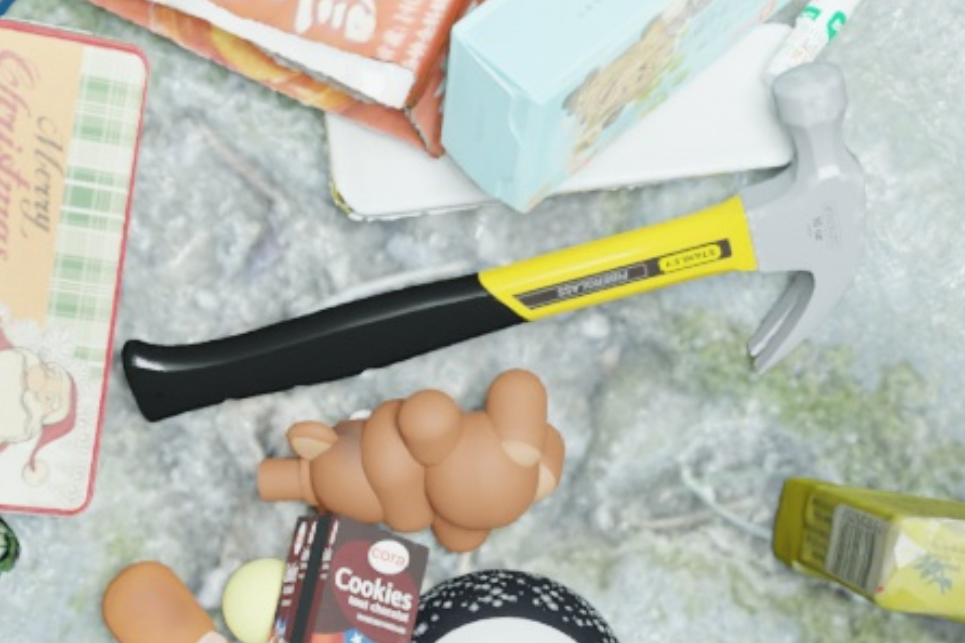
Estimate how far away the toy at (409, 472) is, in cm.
86.0
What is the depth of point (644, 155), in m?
0.831
